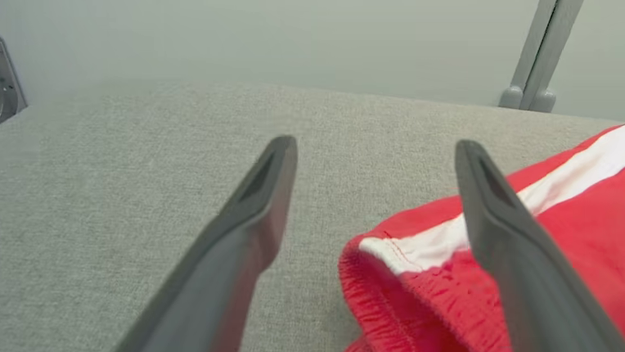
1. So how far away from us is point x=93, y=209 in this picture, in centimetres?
25.9 centimetres.
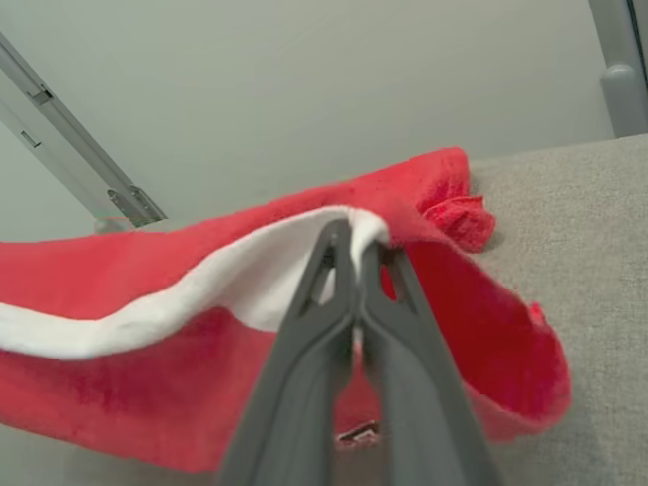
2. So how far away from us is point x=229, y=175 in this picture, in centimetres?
104.2 centimetres.
